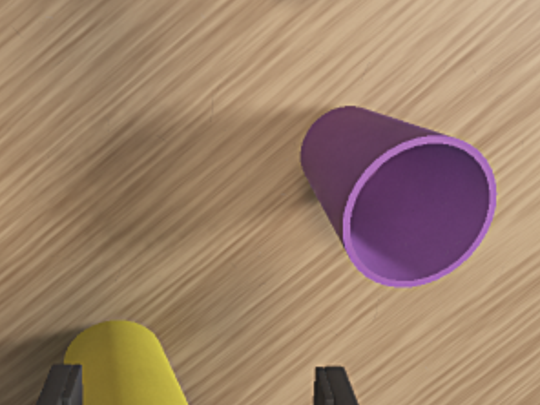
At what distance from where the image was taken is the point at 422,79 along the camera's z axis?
0.338 m

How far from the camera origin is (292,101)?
0.323m

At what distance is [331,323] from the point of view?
383mm

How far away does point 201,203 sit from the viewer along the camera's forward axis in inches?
13.00

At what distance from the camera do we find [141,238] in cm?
32.8

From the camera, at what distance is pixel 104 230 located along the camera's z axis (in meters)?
0.321

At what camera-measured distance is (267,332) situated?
373 millimetres
